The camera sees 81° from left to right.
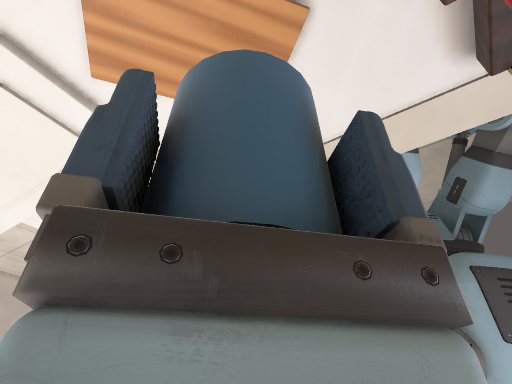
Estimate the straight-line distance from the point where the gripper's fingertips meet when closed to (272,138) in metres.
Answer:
0.029

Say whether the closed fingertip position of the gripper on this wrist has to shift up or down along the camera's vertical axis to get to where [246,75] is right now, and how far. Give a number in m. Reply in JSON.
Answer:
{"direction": "up", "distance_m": 0.020}

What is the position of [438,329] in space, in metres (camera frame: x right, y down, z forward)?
(0.041, 0.031, 0.067)

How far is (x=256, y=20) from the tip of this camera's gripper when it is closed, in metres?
0.300

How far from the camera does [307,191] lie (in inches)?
3.75

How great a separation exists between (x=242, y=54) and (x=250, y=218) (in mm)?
85

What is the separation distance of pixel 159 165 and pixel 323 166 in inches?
2.42

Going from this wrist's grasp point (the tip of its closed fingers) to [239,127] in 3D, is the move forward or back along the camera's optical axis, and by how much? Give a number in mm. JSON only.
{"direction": "back", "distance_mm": 26}

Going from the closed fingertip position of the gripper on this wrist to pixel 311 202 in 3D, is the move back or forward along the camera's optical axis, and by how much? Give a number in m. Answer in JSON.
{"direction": "back", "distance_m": 0.035}

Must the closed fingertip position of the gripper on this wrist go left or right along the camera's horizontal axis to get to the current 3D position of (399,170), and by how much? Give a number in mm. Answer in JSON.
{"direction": "right", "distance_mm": 51}

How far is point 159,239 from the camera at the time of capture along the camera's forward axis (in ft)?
0.208

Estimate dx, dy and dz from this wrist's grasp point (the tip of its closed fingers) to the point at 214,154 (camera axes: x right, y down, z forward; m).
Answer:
(-0.012, 0.015, -0.033)

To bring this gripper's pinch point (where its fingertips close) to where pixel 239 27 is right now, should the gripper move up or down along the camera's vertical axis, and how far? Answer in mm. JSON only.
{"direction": "up", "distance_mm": 178}

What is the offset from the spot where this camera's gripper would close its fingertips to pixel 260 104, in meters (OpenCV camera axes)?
(0.003, -0.005, -0.017)

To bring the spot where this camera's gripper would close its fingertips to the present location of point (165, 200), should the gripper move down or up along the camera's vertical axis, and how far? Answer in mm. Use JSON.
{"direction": "down", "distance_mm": 30}

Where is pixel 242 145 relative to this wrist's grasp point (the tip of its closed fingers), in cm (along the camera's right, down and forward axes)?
(-0.3, 1.2, -3.1)

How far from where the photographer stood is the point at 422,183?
1905 mm

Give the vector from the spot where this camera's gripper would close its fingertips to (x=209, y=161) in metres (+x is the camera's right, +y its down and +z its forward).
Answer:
(-0.013, 0.018, -0.034)

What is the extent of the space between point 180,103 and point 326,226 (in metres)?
0.080

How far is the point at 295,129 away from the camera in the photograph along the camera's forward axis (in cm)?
11.1
